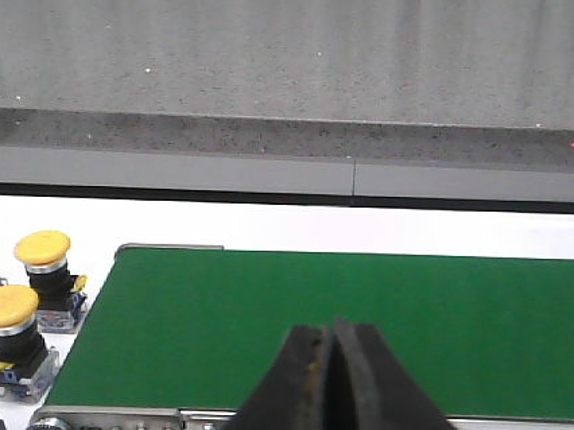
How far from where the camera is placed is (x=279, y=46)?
31.57 inches

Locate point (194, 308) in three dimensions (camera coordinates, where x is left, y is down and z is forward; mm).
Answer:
(60, 61, 437)

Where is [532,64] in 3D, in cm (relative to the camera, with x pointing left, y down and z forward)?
(-28.2, -17.3, 74.6)

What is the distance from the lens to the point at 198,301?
442 millimetres

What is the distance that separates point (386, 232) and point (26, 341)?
0.327 m

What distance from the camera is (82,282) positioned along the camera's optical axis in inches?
20.46

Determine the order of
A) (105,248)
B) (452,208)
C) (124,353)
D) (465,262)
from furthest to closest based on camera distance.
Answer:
(452,208) > (105,248) > (465,262) > (124,353)

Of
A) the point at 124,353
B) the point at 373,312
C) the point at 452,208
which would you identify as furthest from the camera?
the point at 452,208

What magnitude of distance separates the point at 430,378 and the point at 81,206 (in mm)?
425

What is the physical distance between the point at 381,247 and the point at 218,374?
0.856 feet

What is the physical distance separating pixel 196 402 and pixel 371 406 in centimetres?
30.0

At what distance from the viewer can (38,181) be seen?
69.7cm

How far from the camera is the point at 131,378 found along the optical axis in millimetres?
385

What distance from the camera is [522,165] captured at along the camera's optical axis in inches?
24.54

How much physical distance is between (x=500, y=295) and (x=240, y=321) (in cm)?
17.5

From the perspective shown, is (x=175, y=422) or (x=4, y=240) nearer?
(x=175, y=422)

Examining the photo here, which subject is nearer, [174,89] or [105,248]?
[105,248]

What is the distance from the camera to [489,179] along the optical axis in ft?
2.105

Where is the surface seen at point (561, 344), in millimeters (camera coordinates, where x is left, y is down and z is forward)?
(-168, 80, 398)

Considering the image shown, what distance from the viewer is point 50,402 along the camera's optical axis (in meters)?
0.370

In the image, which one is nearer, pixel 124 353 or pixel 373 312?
pixel 124 353

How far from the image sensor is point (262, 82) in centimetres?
69.8

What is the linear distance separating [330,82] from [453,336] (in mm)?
367
